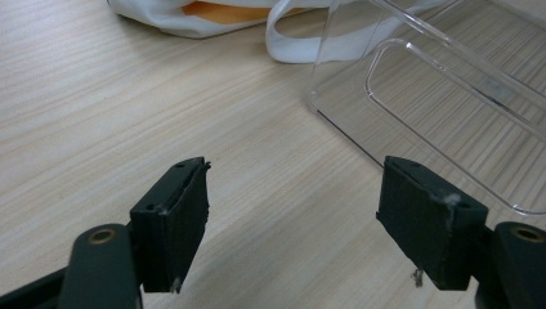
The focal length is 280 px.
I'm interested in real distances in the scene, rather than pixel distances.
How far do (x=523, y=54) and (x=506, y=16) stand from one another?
0.205ft

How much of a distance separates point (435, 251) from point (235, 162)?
104 millimetres

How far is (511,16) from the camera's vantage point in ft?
0.891

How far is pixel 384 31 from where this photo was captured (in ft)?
0.704

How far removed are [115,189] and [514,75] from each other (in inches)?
11.47

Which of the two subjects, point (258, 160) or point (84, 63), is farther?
point (84, 63)

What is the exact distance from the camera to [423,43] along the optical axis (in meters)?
0.230

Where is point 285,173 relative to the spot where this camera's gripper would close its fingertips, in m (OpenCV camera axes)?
(-0.003, 0.002, 0.038)

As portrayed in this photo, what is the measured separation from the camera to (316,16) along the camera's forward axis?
0.236m

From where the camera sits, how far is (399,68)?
0.209 m

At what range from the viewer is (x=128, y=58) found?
0.186 m

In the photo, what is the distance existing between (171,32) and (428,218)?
0.196m

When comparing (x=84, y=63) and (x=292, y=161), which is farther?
(x=84, y=63)

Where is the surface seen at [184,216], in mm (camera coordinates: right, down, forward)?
(-24, 17, 75)

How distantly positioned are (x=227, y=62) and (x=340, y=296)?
0.158 meters

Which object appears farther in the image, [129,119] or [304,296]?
[129,119]

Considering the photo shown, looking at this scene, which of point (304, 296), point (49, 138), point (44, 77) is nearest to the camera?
point (304, 296)

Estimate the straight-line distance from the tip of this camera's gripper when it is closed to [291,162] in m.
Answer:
0.042

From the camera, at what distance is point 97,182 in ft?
0.450

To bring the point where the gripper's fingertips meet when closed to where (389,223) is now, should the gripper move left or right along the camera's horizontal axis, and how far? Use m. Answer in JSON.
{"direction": "right", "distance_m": 0.028}

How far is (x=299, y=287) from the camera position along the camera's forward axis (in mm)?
121

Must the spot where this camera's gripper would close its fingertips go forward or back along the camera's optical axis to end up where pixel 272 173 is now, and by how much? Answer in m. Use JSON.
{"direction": "forward", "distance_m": 0.037}

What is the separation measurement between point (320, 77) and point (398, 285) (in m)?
0.134

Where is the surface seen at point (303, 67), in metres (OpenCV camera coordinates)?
(0.021, -0.062, 0.199)

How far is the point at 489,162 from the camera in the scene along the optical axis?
0.170 meters

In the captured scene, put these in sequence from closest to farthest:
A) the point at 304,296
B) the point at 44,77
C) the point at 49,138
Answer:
the point at 304,296 → the point at 49,138 → the point at 44,77

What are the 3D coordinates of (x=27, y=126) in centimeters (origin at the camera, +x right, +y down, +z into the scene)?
(-13.2, -1.5, 15.0)
